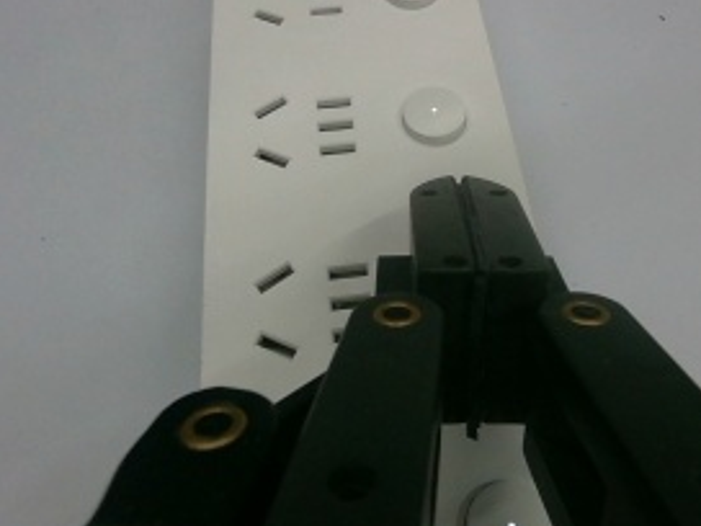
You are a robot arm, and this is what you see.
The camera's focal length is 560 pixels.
Depth estimate for the spot at pixel (279, 473), please. (in millimetres) Tell me briefly.
The range from the camera to the spot at pixel (279, 473) is 64 mm.
The spot at pixel (73, 514) is how far from the camera in millimetres? Tell me briefly.
From the lens, the spot at pixel (73, 514) is about 130 mm away.
i need the depth for the power strip seen at (356, 112)
(in millimetres) Tell me briefly. Answer missing if you can't see it.
The range from the camera to the power strip seen at (356, 112) is 133 mm.
